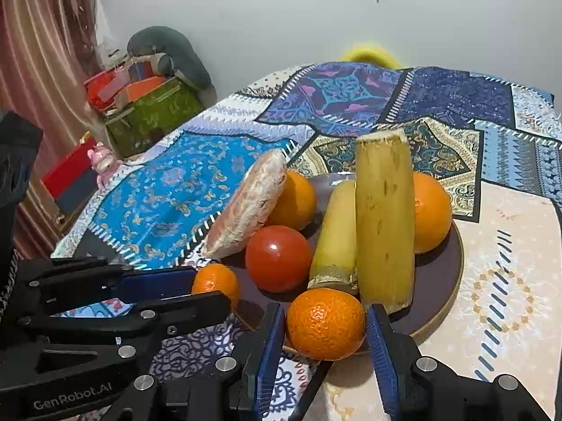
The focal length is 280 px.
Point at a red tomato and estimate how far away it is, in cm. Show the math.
Position in the image: (277, 258)
Edges: (278, 225), (278, 292)
Span in pixels = 292 - 225 = 67 px
Real span ~ 4.6 cm
Distance = focal length * real span / span in pixels = 280 * 4.6 / 67 = 19.2 cm
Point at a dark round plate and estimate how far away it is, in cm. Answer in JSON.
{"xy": [439, 268], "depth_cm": 19.3}
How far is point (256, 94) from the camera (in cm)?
46.4
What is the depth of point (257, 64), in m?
1.189
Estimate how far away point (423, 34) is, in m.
0.872
